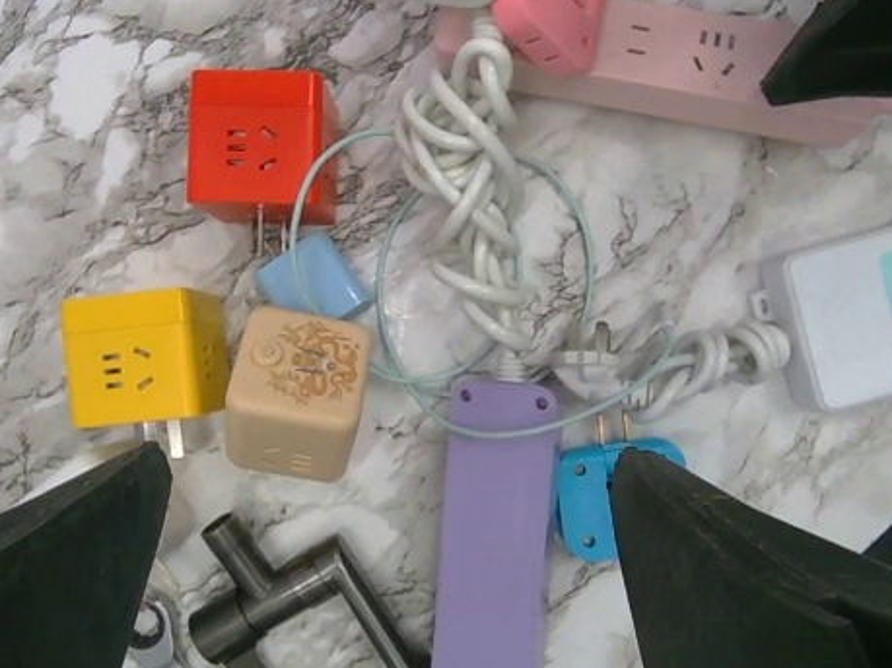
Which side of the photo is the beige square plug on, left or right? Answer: left
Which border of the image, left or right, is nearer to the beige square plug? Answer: left
